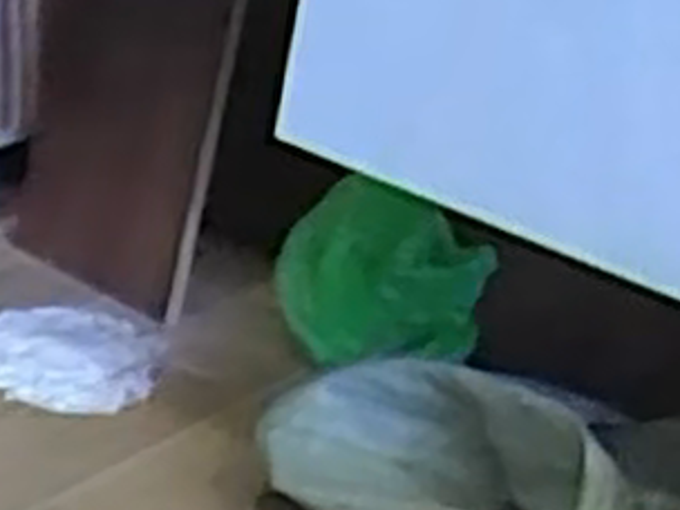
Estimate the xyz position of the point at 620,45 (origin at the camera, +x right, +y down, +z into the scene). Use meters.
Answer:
(0.188, -0.140, 1.224)

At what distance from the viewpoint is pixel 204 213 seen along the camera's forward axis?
1.658 meters

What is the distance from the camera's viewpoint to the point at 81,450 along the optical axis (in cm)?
149.0

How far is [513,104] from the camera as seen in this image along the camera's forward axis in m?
1.266

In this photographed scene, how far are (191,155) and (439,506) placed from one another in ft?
1.511

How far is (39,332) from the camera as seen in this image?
1.592 m

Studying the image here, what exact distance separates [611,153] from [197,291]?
20.85 inches

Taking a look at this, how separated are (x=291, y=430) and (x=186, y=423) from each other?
0.181m

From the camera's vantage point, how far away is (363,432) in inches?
53.87

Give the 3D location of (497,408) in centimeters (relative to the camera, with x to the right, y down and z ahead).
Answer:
(12.2, 11.9, 139.2)

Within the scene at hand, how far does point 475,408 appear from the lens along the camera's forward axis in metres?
1.394

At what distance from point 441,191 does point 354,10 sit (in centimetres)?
14.4

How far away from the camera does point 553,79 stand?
1248 mm

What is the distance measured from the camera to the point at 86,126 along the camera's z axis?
1.686 m

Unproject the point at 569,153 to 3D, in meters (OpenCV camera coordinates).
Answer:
(0.157, -0.070, 1.250)

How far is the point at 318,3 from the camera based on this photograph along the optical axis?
1.282 metres
